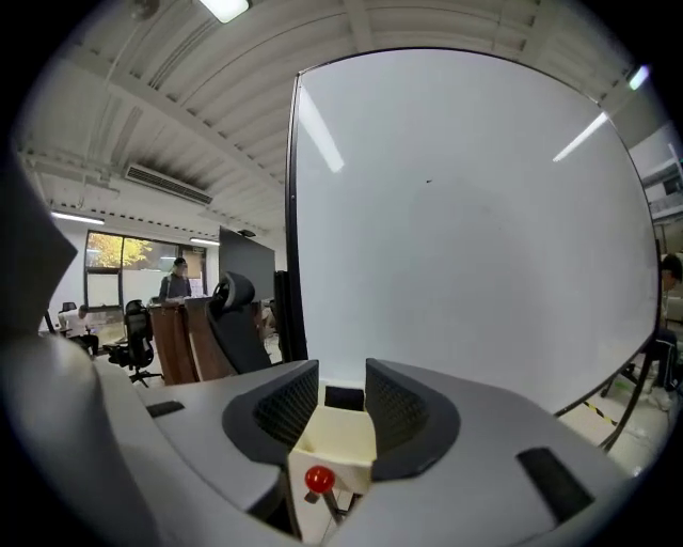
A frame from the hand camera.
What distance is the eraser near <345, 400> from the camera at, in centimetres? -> ~18.1 cm.
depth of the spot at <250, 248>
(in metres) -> ~1.621 m.
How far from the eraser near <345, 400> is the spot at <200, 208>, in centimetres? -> ~367.5 cm.
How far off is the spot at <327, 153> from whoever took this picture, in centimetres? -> ~23.6 cm.
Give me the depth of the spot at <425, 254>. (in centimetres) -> ~19.2 cm.
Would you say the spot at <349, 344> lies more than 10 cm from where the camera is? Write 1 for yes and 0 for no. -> 1
